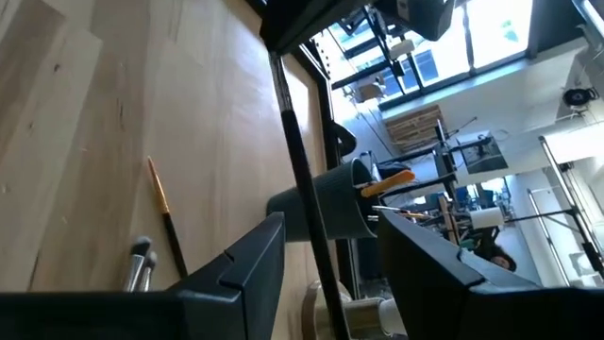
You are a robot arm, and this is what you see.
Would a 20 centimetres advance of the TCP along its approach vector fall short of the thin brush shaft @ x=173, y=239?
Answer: No.
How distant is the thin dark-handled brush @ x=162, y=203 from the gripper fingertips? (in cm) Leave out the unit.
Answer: 16
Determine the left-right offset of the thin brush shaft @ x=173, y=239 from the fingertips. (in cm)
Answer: left 11
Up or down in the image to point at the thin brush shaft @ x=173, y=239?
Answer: down
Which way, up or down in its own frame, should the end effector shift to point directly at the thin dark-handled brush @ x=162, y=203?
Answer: down
